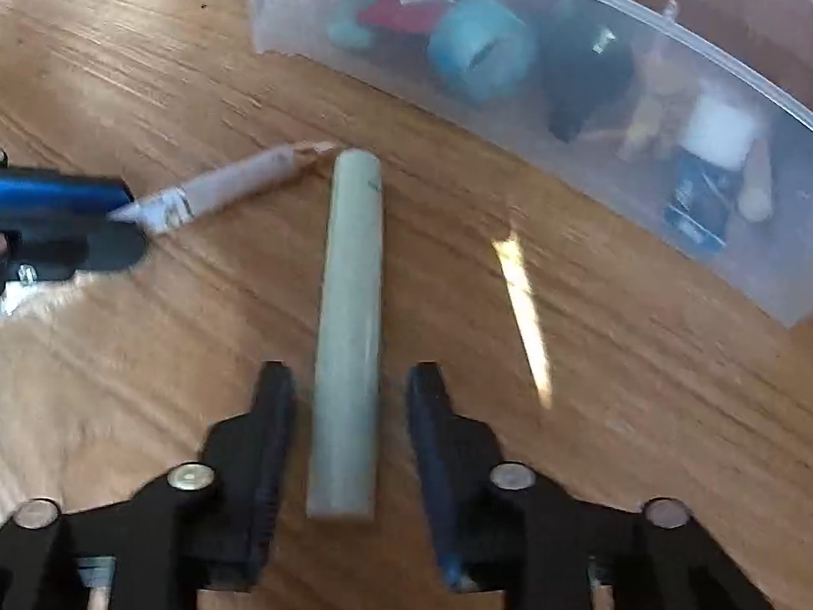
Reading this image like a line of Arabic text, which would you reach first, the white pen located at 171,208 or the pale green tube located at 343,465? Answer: the pale green tube
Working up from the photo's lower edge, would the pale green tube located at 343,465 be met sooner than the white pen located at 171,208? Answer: yes
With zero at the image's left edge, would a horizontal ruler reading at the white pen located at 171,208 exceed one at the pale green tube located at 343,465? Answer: no
